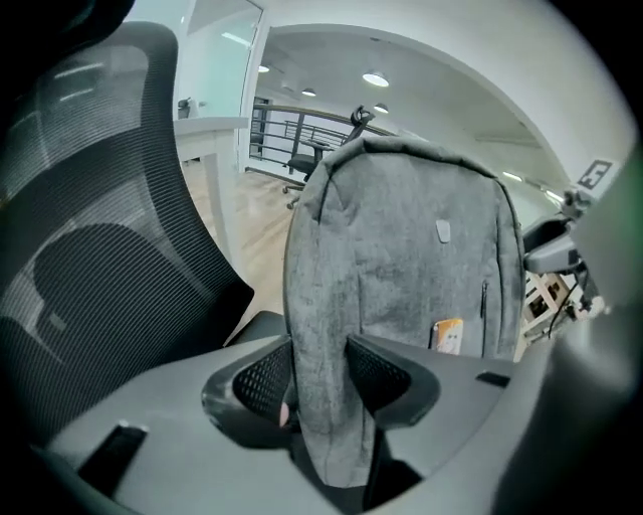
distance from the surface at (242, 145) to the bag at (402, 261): 254 centimetres.
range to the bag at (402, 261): 12 centimetres.
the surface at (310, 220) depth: 10 centimetres.
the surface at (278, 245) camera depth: 111 centimetres.
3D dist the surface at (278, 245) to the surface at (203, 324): 96 centimetres.
